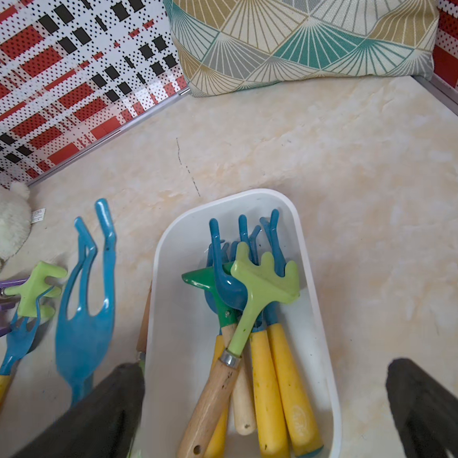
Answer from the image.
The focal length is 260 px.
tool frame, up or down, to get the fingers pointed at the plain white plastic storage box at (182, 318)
In the end effector's frame, the vertical direction toward the plain white plastic storage box at (182, 318) is down.
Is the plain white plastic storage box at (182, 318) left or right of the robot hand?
I'm going with left.
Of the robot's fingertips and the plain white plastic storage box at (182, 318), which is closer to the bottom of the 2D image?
The robot's fingertips are nearer the bottom of the 2D image than the plain white plastic storage box at (182, 318).
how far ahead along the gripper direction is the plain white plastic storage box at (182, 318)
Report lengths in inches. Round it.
The plain white plastic storage box at (182, 318): 6 inches.
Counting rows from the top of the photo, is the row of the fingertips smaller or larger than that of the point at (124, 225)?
The row number is larger for the fingertips.
